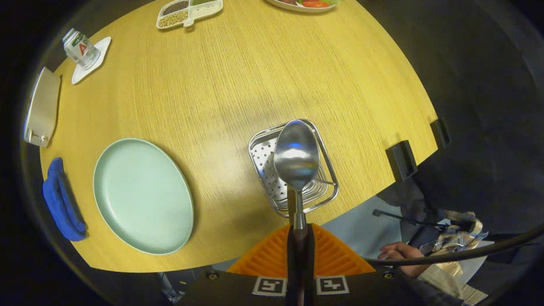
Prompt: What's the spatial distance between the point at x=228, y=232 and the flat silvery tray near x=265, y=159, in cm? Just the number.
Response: 14.5

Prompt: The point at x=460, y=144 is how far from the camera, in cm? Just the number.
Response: 33.6

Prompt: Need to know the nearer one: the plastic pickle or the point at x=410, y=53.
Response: not visible

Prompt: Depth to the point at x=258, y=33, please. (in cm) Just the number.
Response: 30.3

